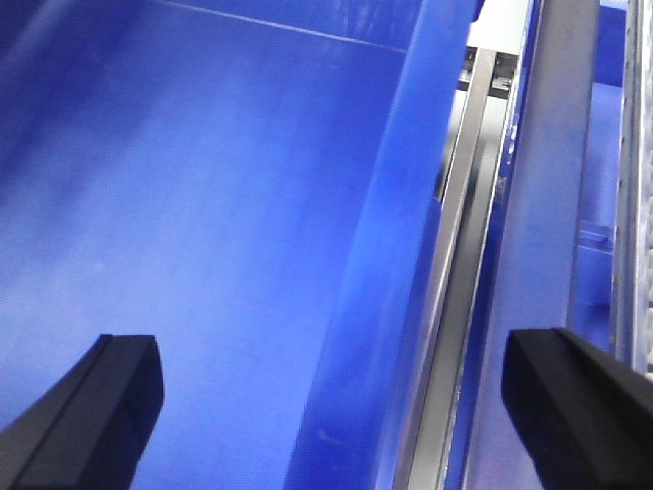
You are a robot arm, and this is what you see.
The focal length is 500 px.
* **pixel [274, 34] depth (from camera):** 34.8 cm
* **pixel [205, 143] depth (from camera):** 31.3 cm
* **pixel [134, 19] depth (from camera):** 35.3 cm
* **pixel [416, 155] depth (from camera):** 16.9 cm
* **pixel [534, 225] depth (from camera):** 25.9 cm
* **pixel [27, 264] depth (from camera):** 28.0 cm
